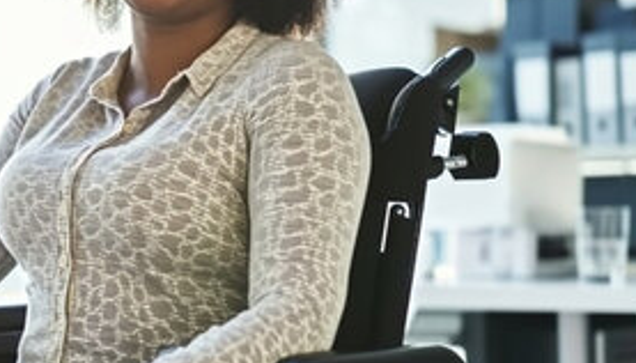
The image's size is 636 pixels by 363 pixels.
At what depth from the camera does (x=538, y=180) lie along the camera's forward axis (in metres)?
3.08

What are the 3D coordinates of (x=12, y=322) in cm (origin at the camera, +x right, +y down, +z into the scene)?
(-38, 18, 182)

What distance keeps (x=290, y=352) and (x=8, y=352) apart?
1.85 feet

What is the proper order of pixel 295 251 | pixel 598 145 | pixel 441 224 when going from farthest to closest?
pixel 598 145, pixel 441 224, pixel 295 251

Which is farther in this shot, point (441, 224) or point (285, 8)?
point (441, 224)

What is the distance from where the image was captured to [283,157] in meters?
1.53

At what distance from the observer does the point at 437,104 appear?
1726 millimetres

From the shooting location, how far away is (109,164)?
5.42 feet

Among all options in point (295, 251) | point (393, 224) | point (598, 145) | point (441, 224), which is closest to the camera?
point (295, 251)

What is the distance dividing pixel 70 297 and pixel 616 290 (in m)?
1.28

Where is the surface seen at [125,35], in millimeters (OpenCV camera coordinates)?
(-276, -209, 2087)

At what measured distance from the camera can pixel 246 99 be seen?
1618 mm

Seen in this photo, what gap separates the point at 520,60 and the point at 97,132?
218 cm

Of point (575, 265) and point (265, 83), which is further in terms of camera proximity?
point (575, 265)

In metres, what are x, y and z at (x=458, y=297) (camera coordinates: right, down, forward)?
(0.26, 0.22, 2.83)

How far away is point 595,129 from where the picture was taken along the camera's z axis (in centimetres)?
366

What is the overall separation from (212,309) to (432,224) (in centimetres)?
142

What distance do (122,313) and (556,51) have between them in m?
2.33

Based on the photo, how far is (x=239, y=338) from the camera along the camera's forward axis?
1.36 m

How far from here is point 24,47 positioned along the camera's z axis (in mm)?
4385

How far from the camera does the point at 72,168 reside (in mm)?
1660

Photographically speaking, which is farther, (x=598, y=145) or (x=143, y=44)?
(x=598, y=145)

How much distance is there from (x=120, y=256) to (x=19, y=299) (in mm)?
385
